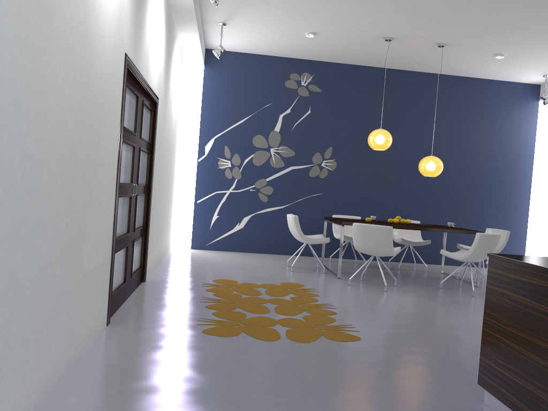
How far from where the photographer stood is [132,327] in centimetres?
362

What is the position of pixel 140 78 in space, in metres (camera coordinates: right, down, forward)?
(-1.17, -1.11, 4.17)

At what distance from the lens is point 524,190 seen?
8929 millimetres

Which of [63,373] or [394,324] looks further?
[394,324]

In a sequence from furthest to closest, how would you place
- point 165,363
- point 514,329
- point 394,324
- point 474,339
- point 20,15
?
point 394,324 → point 474,339 → point 165,363 → point 514,329 → point 20,15

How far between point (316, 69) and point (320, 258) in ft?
11.0

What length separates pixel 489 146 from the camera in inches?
347

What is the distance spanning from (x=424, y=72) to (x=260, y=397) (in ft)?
24.8

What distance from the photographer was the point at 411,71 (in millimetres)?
8619

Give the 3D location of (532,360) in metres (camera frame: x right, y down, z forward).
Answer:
(1.25, 0.75, 2.30)

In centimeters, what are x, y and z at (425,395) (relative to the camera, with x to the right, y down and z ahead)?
(88, 110, 275)

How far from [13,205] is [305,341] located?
2.38m

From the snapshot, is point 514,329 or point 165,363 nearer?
point 514,329

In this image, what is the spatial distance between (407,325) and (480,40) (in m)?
4.59

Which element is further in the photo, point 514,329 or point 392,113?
point 392,113

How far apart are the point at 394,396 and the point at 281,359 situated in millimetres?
780

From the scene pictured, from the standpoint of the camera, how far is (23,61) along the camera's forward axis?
1.85 m

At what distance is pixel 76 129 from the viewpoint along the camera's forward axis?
254 centimetres

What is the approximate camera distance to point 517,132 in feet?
29.1

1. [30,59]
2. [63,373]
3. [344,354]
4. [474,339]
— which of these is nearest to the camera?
[30,59]

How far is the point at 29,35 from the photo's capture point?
74.0 inches

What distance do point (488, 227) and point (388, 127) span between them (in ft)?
8.74

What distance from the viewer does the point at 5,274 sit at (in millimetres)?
1824
